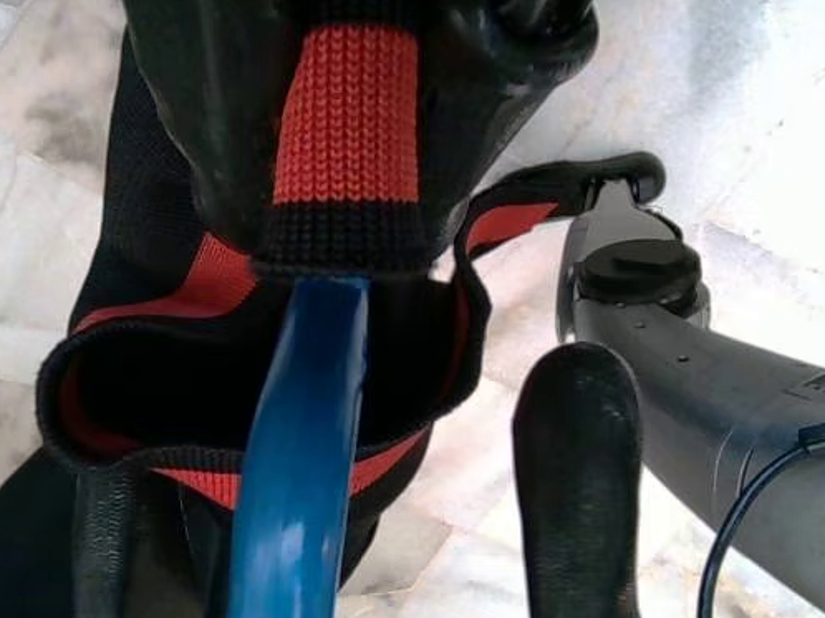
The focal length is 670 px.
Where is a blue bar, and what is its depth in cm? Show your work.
Pixel: (292, 506)
Endpoints: (240, 489), (347, 503)
Apparent size = sqrt((347 - 240)^2 + (503 - 489)^2) = 108 px
Physical size ≈ 1.1 cm
Depth = focal length * physical size / apparent size = 670 * 1.1 / 108 = 6.8 cm
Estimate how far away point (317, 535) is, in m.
0.07
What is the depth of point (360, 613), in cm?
115.4
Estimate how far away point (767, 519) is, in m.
0.25
